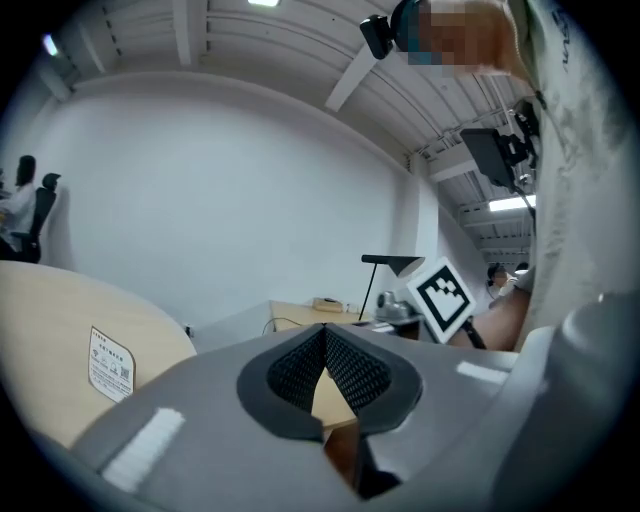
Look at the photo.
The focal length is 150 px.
Operator: The surface at column 373, row 259: more than 2 metres from the lens or not? Reply YES or NO.
Robot: NO.
Operator: The surface at column 300, row 244: more than 0.9 metres from the lens or not? Reply YES or NO.
Robot: YES.
Operator: The surface at column 309, row 263: more than 0.6 metres from the lens or not? Reply YES or NO.
Robot: YES.
